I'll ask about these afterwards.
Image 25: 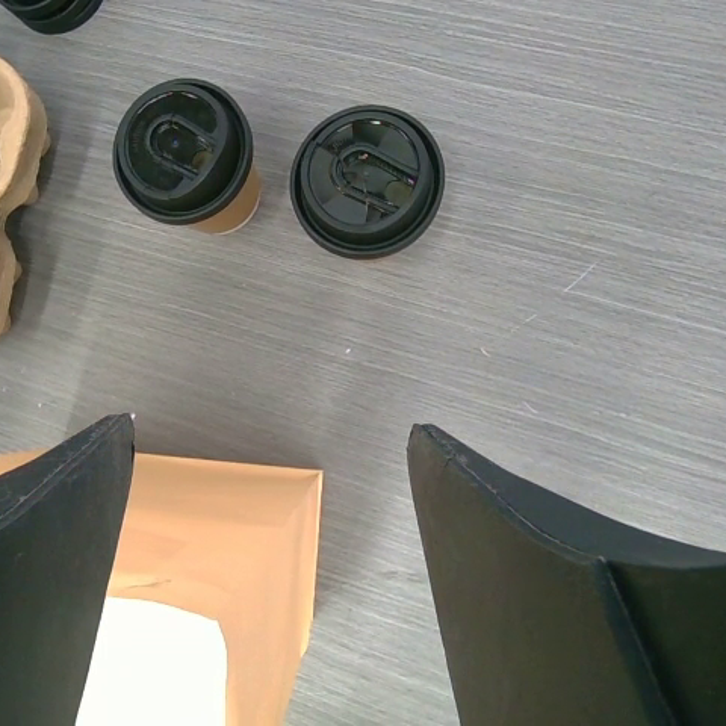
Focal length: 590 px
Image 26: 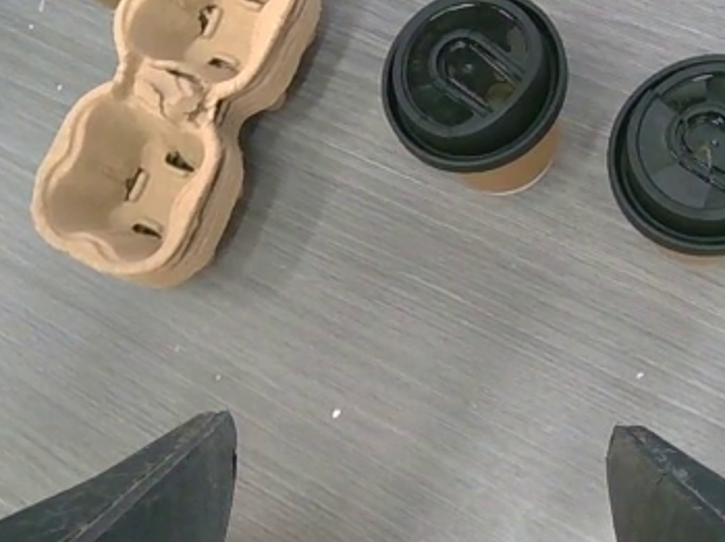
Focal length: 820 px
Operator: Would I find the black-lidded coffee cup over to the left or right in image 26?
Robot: Right.
